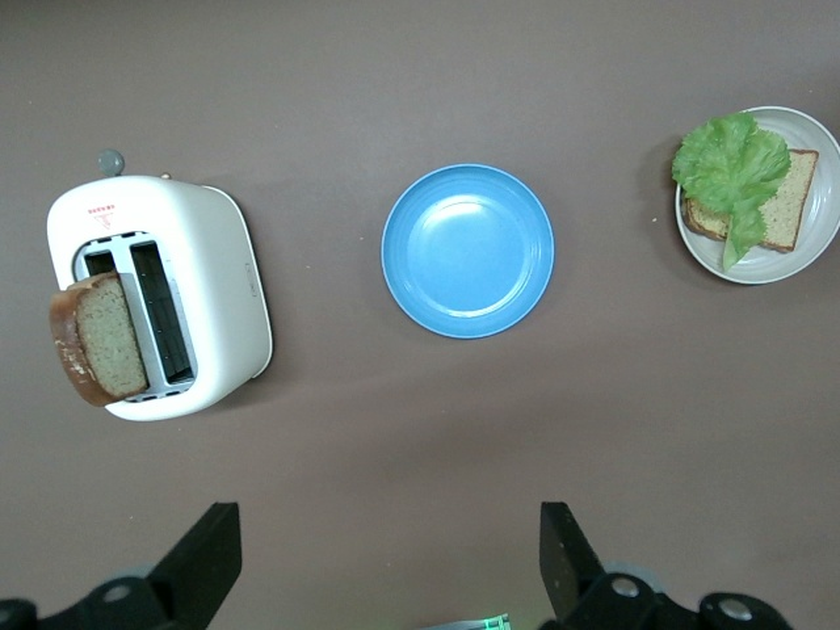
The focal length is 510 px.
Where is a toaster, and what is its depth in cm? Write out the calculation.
Position in the image: (173, 236)
Edges: (130, 176), (195, 412)
Size in the image = √((195 − 130)² + (412 − 176)²) = 245 px
Physical size ≈ 21.6 cm
Distance from the camera = focal length × physical size ÷ size in the image = 510 × 21.6 ÷ 245 = 45.0 cm
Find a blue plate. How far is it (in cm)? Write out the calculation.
Position in the image: (467, 242)
Edges: (467, 164), (467, 337)
Size in the image = 337 − 164 = 173 px
Physical size ≈ 20.0 cm
Distance from the camera = focal length × physical size ÷ size in the image = 510 × 20.0 ÷ 173 = 59.0 cm
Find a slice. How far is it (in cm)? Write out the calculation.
Position in the image: (95, 337)
Edges: (79, 282), (113, 402)
Size in the image = √((113 − 79)² + (402 − 282)²) = 125 px
Physical size ≈ 10.1 cm
Distance from the camera = focal length × physical size ÷ size in the image = 510 × 10.1 ÷ 125 = 41.2 cm
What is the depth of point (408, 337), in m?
0.624
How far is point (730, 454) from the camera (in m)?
0.648
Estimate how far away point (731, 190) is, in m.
0.557
